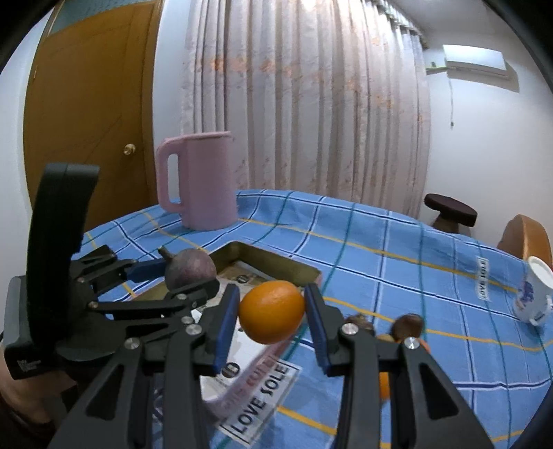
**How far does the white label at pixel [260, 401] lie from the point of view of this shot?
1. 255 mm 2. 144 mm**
2

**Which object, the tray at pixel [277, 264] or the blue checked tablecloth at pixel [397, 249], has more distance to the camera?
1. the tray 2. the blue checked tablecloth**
2

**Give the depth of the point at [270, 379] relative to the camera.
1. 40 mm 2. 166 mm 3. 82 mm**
2

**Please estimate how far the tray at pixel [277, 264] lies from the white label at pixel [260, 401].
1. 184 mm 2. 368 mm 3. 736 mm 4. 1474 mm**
1

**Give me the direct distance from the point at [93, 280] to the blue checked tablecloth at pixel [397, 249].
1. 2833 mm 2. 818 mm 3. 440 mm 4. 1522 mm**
3

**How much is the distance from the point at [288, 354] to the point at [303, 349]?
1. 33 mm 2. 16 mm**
2

